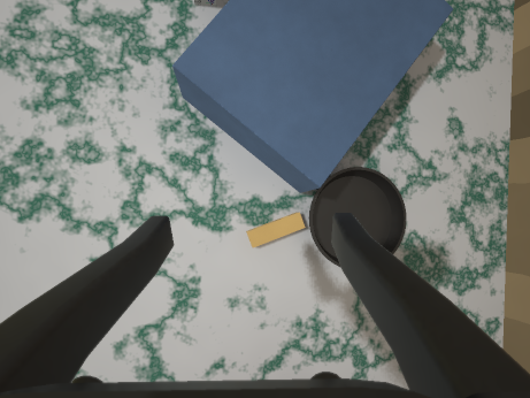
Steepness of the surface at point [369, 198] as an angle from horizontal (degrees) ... 0
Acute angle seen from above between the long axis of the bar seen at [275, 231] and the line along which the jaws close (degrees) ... 19
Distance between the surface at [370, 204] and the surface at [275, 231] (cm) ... 13.4
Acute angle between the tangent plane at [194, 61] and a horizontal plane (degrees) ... 0
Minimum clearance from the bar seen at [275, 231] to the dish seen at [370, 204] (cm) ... 0.5
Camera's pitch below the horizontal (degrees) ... 81
